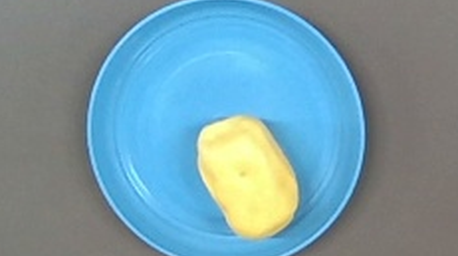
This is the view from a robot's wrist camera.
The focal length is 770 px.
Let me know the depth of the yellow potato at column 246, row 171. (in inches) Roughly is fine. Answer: 21
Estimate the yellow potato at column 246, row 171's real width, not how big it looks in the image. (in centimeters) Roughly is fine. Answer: 6
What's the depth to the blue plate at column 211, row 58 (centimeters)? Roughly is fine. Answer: 56
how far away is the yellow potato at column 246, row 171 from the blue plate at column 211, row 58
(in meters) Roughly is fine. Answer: 0.09
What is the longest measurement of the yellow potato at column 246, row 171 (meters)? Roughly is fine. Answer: 0.09
